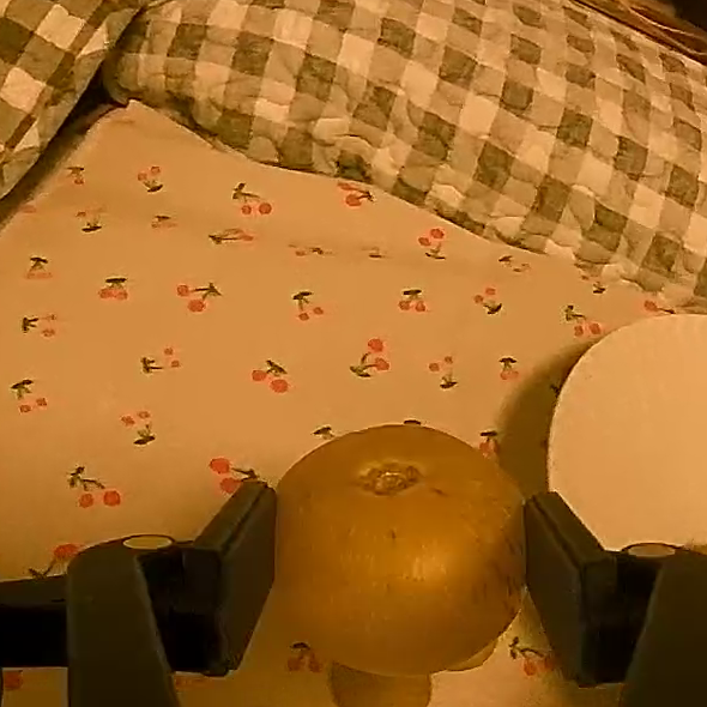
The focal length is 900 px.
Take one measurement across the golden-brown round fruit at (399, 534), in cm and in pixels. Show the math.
Physical span ≈ 4.2 cm
Edges: (399, 425), (399, 675)
Apparent span = 675 − 425 = 250 px
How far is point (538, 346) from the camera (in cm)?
36.0
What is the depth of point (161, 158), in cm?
36.6
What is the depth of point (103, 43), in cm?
32.2
